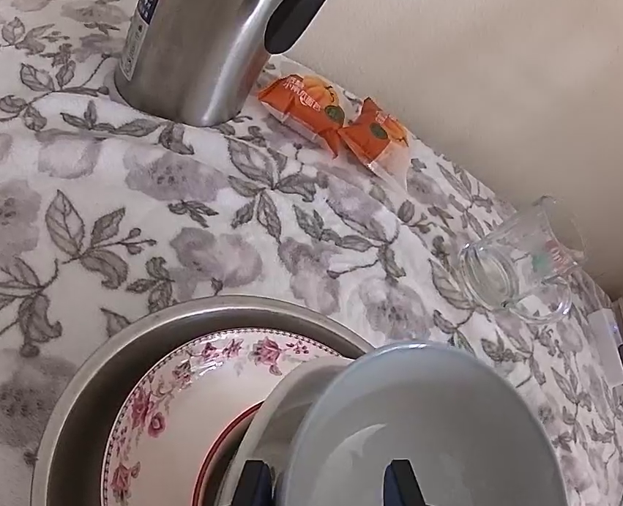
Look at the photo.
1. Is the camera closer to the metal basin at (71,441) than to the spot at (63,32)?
yes
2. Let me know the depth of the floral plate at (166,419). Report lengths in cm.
The floral plate at (166,419) sits about 20.2 cm away.
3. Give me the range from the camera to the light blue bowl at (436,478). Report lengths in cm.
Roughly 14.9 cm.
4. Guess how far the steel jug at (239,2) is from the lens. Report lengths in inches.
11.3 in from the camera.
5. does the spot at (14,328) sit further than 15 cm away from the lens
yes
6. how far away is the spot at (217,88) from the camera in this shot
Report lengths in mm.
About 348 mm.
